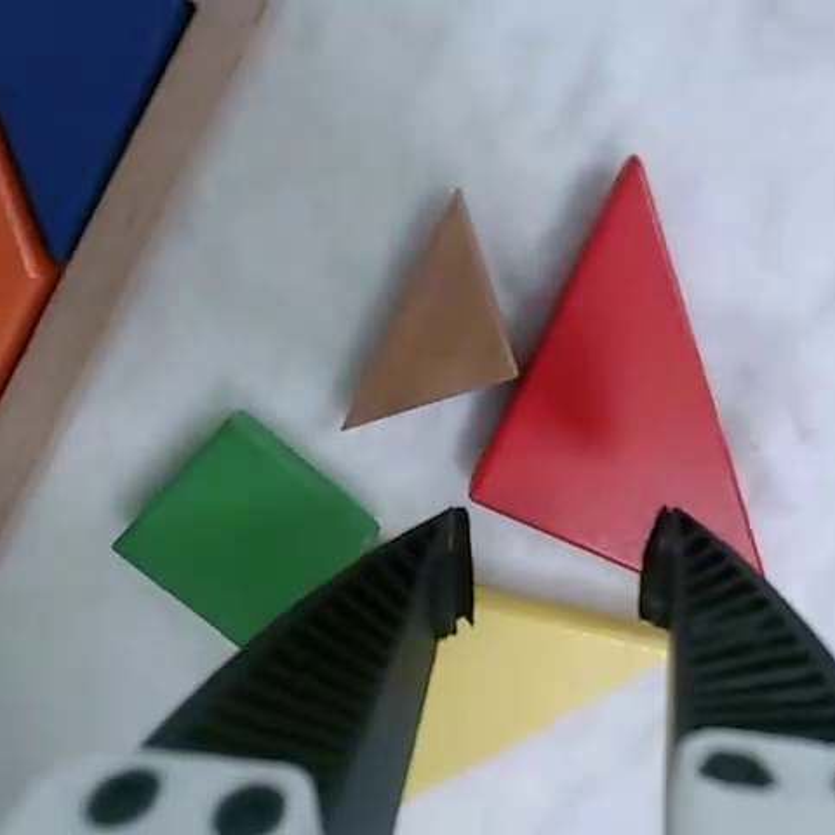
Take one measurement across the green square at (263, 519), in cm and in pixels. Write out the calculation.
Physical span ≈ 3.5 cm
Edge pixels: (192, 609), (310, 461)
Span in pixels = √((310 − 192)² + (609 − 461)²) = 189 px
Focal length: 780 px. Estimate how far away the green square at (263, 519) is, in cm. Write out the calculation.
Distance from the camera = focal length × physical span ÷ span in pixels = 780 × 3.5 ÷ 189 = 14.4 cm
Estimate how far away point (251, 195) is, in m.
0.137
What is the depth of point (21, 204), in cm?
13.0
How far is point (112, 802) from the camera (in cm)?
7.0
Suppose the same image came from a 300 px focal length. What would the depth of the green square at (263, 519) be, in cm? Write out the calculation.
Distance from the camera = focal length × physical span ÷ span in pixels = 300 × 3.5 ÷ 189 = 5.6 cm
